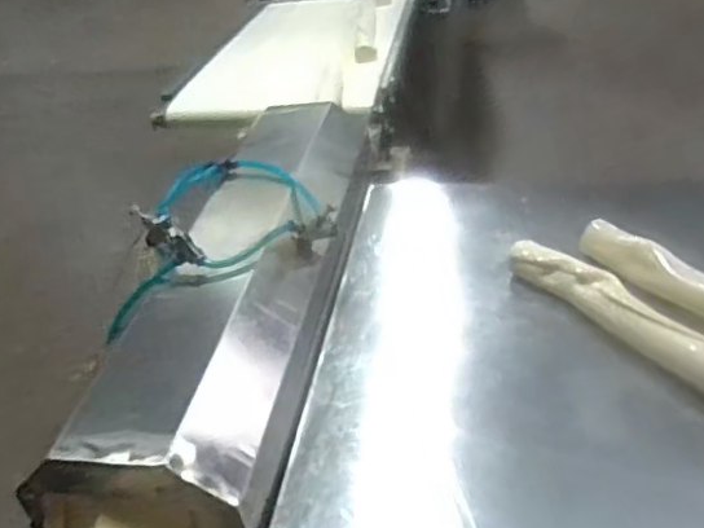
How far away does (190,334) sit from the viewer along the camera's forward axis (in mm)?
694

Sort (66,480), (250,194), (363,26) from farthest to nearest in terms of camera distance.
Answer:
1. (363,26)
2. (250,194)
3. (66,480)

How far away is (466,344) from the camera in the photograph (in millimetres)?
827

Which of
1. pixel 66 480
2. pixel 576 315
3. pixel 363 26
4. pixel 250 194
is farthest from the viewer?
pixel 363 26

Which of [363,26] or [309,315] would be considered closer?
[309,315]

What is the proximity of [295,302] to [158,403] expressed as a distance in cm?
20.0

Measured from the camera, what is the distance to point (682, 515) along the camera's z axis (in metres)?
0.61

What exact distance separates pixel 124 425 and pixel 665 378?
515 millimetres

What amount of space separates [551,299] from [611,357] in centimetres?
10.2

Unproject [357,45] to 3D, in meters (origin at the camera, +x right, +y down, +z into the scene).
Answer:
(0.011, -0.469, 1.532)

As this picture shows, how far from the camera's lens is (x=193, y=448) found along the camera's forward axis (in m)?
0.58

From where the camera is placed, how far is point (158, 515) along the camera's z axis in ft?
1.98

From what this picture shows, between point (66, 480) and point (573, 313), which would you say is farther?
point (573, 313)

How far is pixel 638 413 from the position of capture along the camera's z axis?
699 mm

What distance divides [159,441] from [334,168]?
56.5 cm

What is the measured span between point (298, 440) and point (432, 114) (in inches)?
72.28

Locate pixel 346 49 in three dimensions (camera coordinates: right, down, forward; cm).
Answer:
(-1.4, -46.3, 154.0)

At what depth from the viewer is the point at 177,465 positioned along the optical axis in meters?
0.57

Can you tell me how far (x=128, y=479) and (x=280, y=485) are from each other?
0.14 m

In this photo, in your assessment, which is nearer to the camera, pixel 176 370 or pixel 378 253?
pixel 176 370

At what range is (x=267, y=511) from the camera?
2.082 ft

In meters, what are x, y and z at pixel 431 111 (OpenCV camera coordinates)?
(0.259, -0.502, 2.366)

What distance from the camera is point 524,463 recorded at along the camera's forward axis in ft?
2.25
